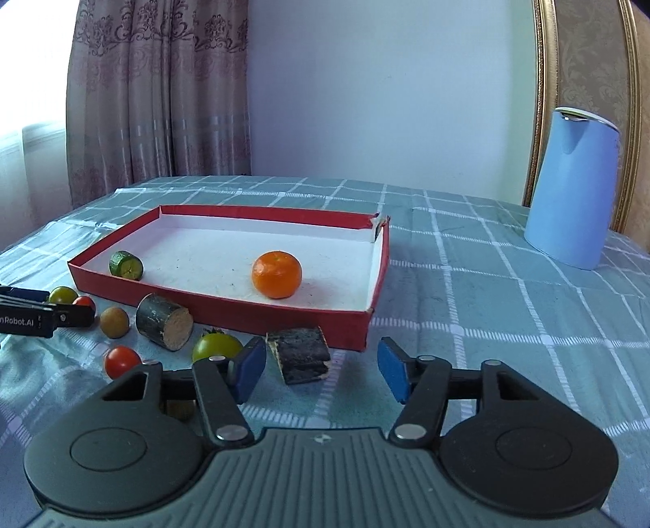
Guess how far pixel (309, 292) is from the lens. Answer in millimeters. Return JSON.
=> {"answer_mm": 275}
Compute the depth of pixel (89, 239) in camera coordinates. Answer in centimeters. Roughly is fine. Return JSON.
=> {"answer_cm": 38}
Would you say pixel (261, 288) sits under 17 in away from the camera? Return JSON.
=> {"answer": true}
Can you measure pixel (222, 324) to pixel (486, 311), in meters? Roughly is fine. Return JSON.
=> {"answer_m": 0.23}
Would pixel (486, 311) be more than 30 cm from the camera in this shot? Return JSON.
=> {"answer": false}
